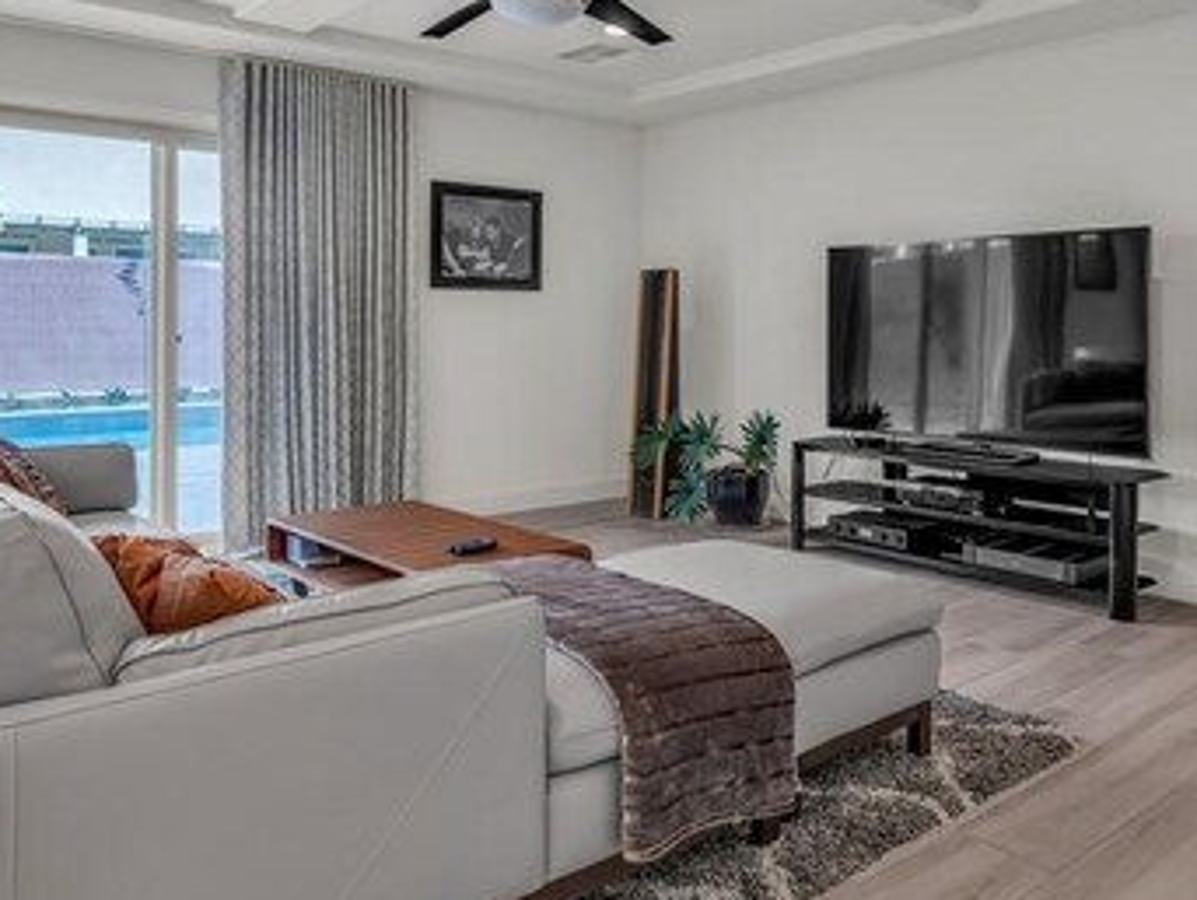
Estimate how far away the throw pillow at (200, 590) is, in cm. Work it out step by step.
Edges: (93, 537), (283, 596)
True span ~ 32.8 cm
Apparent span = sqrt((283 - 93)**2 + (596 - 537)**2) = 199 px
Focal length ~ 1070 px
Distance from the camera = focal length * true span / apparent span = 1070 * 32.8 / 199 = 176.4 cm
